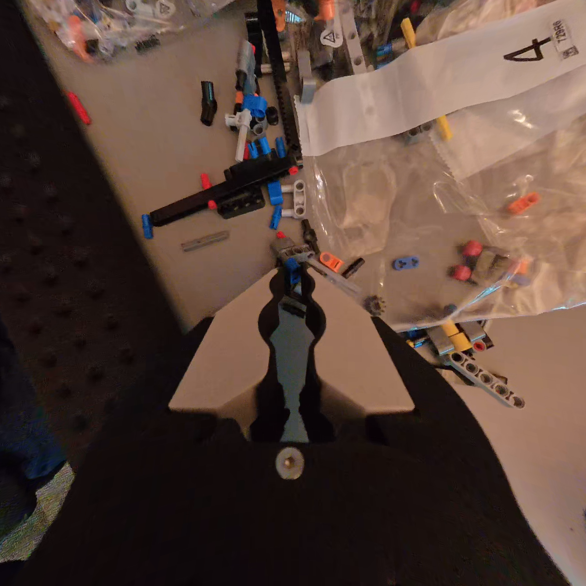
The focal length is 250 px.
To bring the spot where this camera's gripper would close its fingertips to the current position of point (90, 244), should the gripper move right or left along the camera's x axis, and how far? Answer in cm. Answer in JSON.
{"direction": "left", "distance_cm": 12.3}

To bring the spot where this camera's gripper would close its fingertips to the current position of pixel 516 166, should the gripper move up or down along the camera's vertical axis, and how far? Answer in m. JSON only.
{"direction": "up", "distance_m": 0.063}

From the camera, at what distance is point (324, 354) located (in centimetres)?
7.9

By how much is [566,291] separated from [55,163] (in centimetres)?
32.4

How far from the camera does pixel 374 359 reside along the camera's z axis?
0.08 metres

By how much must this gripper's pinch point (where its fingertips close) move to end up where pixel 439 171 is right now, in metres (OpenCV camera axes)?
(0.093, -0.062, 0.004)

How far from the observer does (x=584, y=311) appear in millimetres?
149

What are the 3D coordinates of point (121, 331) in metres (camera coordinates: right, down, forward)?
(-0.102, 0.023, 0.145)

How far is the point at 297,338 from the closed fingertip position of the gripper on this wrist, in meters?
0.04

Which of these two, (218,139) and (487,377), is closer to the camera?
(487,377)

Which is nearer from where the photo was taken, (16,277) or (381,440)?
(381,440)

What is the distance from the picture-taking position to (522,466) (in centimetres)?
14.9

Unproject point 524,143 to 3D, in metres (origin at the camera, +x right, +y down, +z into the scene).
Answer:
(0.141, -0.091, 0.150)

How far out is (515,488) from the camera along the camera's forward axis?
149 mm

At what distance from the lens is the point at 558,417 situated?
0.15m

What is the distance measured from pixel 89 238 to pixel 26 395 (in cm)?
24.6

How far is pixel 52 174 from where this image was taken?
15.2 centimetres

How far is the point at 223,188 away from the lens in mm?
155

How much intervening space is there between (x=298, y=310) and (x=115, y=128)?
18.0 cm

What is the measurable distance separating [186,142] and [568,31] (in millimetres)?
225

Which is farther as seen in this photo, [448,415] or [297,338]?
[297,338]

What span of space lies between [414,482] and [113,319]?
0.17m

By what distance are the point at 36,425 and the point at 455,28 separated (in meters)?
0.51

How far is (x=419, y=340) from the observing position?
0.476ft

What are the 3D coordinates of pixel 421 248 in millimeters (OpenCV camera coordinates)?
(82, -29, 157)
